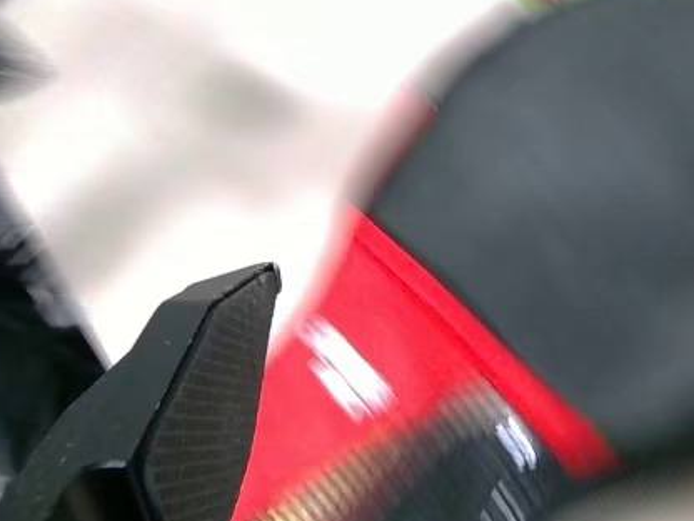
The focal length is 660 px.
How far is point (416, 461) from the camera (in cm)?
18.5
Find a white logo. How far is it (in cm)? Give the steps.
Position in the image: (347, 376)
Endpoints: (324, 387), (358, 354)
Span in pixels = √((358 − 324)² + (387 − 354)²) = 47 px
Real span ≈ 1.5 cm
Distance from the camera = focal length × real span ÷ span in pixels = 660 × 1.5 ÷ 47 = 21.1 cm
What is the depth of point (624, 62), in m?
0.22
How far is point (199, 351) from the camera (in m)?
0.07
